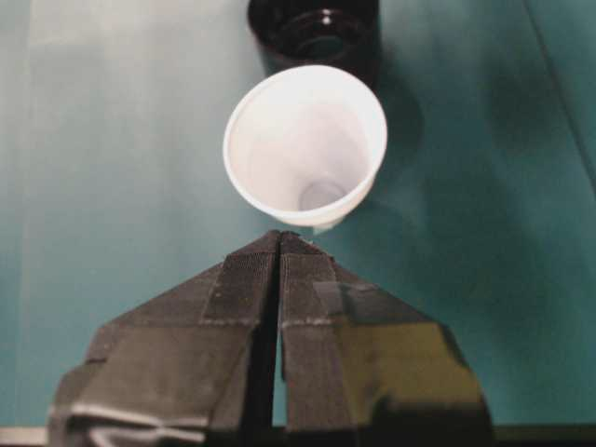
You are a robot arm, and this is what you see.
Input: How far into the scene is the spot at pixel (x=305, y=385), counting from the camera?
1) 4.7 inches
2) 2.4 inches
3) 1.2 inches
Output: 2) 2.4 inches
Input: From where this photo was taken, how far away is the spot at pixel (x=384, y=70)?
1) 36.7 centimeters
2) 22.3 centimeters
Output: 1) 36.7 centimeters
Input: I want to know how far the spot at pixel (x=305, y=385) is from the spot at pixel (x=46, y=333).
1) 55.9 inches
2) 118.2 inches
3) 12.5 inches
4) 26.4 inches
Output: 3) 12.5 inches
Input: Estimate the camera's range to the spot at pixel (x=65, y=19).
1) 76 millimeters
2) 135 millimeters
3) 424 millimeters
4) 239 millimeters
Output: 3) 424 millimeters
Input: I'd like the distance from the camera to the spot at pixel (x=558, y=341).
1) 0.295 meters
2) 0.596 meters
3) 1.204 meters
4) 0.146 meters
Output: 1) 0.295 meters
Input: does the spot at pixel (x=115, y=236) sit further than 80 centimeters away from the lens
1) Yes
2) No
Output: 2) No
